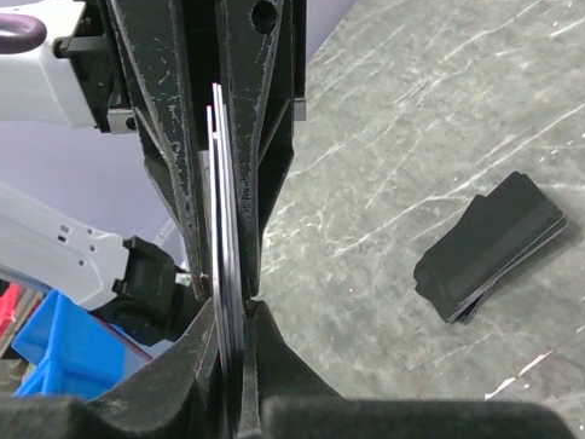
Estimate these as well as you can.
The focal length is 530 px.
How far is point x=579, y=385 from me, looking through this camera? Use centimeters. Answer in a sentence.
It's 29.1 cm away.
Estimate depth: point x=270, y=5. Use centimeters. Answer in a sentence.
That's 15.7 cm.
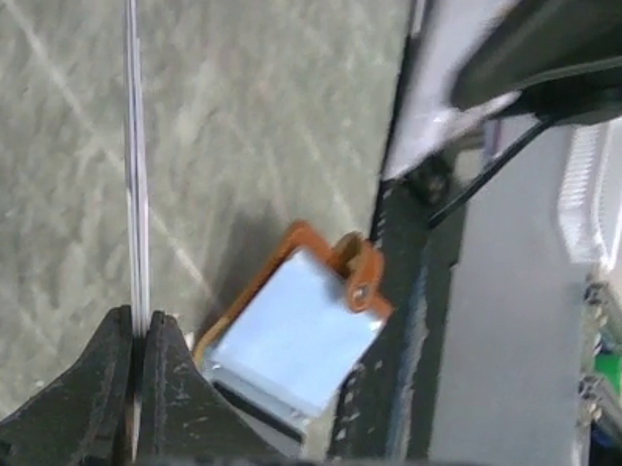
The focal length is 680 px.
How far is point x=518, y=128 from me, looking through this camera? Use centimeters. Answer in a sentence.
It's 57.5 cm away.
Estimate depth: point x=621, y=112. Use centimeters. Answer in a sentence.
That's 47.8 cm.
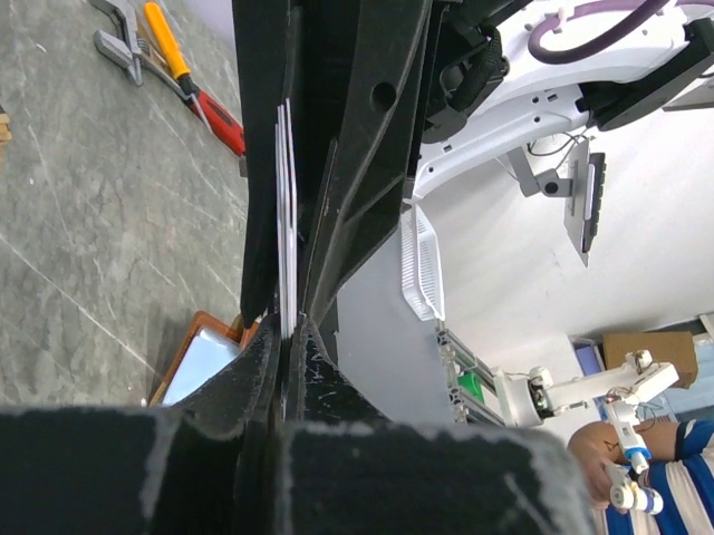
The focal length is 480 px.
How far is point x=522, y=200 from me, looking through this camera? Use centimeters. Answer in a sentence.
It's 140.0 cm away.
Estimate depth: point x=373, y=229. Use centimeters. Answer in a sentence.
That's 19.5 cm.
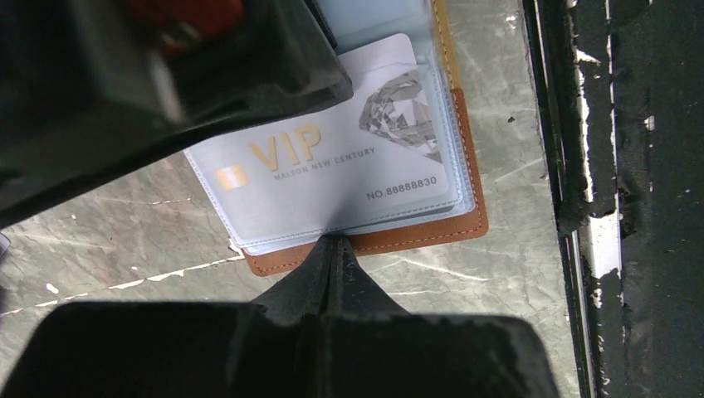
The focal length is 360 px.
How far is point x=598, y=141 from me, looking through this camera? Use centimeters. Answer in a sentence.
It's 11.9 cm away.
Estimate depth: point x=657, y=138. Use centimeters. Answer in a sentence.
That's 11.5 cm.
